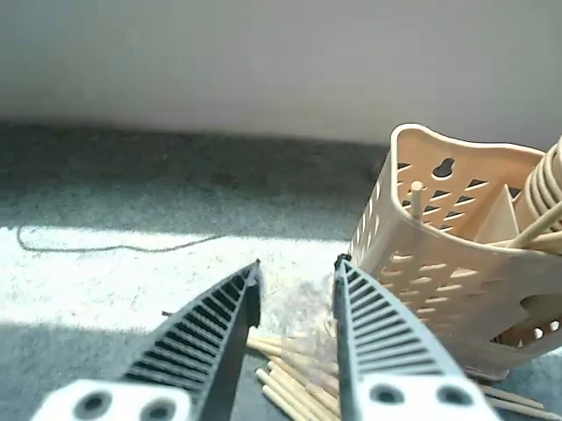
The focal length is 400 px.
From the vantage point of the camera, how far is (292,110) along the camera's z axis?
1.346 feet

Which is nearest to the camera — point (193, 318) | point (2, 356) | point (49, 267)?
point (193, 318)

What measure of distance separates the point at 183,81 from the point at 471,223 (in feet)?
0.92

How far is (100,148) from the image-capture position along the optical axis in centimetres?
40.2

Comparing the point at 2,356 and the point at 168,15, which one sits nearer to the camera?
the point at 2,356

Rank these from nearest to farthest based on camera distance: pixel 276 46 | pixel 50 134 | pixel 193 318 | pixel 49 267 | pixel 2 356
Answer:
1. pixel 193 318
2. pixel 2 356
3. pixel 49 267
4. pixel 276 46
5. pixel 50 134

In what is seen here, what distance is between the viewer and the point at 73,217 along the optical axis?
346 mm

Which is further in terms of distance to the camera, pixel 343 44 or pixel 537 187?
pixel 343 44

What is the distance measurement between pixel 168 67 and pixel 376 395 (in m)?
0.36

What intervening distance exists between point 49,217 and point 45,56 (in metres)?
0.14

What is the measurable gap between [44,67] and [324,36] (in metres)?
0.26

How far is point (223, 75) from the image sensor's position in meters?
0.38

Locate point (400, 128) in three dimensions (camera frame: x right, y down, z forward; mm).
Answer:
(66, -45, 219)

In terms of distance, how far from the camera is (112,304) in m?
0.30

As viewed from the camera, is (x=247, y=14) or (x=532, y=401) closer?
(x=532, y=401)

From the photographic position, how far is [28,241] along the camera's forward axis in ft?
1.07

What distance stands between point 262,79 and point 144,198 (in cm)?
15.9

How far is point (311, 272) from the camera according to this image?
13.38 inches

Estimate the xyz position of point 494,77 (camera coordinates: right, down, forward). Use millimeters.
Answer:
(207, -129, 387)

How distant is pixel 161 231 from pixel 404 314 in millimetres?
284

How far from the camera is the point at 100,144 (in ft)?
1.33

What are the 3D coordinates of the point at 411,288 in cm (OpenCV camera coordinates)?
(7.4, 4.4, 22.7)

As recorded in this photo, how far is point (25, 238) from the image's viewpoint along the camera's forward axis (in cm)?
32.7
